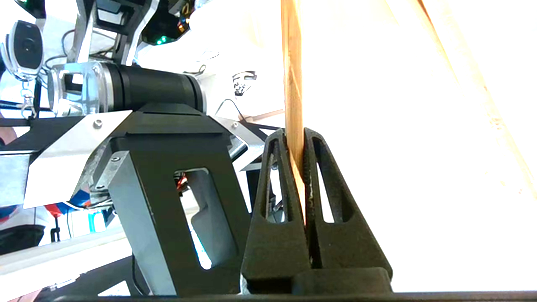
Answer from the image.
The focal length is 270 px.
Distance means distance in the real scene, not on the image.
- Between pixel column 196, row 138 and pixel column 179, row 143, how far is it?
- about 3.3 cm
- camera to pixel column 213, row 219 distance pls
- about 41.8 cm
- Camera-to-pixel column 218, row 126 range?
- about 46.5 cm
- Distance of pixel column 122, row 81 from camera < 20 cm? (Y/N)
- N
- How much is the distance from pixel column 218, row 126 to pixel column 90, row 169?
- about 19.7 cm
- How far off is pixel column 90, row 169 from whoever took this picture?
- about 36.6 cm
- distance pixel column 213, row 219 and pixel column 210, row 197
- about 3.3 cm
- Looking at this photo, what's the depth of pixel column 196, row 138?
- about 42.8 cm
